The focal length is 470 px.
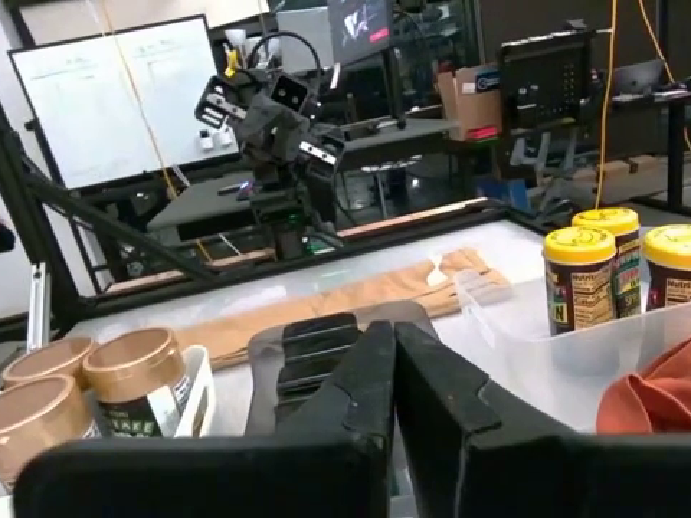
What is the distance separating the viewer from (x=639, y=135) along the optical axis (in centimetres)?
362.7

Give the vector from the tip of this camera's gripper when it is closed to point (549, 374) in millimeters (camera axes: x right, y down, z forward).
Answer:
(117, 55, 185)

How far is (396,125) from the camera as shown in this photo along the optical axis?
119.8 centimetres

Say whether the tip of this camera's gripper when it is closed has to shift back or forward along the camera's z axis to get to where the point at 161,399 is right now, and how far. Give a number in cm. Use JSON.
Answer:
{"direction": "forward", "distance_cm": 18.9}

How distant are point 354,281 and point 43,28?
3479mm

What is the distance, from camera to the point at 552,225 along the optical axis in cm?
68.9

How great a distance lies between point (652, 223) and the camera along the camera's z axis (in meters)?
2.824

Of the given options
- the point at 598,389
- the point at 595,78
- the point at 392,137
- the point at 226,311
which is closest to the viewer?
the point at 598,389

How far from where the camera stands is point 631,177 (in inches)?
145.67

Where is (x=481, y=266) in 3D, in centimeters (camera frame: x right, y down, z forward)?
(17.1, 1.0, 58.6)

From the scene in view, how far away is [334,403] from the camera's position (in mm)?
67

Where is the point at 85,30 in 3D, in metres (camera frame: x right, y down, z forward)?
(-1.707, -1.500, 3.074)

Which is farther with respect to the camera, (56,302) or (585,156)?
(585,156)

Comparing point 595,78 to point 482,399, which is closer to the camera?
point 482,399

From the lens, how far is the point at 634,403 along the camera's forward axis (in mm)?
241

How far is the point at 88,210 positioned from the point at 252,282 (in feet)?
0.877

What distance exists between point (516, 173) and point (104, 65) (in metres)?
2.701

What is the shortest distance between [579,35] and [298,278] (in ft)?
6.984

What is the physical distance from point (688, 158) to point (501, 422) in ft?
15.533

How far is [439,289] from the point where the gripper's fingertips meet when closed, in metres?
0.463

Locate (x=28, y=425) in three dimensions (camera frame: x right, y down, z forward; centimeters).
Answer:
(-17.1, 8.9, 25.1)

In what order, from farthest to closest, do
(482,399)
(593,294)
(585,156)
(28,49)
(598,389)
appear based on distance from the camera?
(585,156) > (28,49) > (593,294) > (598,389) > (482,399)

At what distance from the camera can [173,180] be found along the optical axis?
315.8 centimetres

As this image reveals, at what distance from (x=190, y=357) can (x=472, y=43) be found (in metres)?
3.269

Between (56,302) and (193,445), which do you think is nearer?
(193,445)

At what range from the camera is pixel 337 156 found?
59.3cm

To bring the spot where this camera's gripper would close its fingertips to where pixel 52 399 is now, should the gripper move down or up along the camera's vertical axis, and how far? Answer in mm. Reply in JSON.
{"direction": "down", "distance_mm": 61}
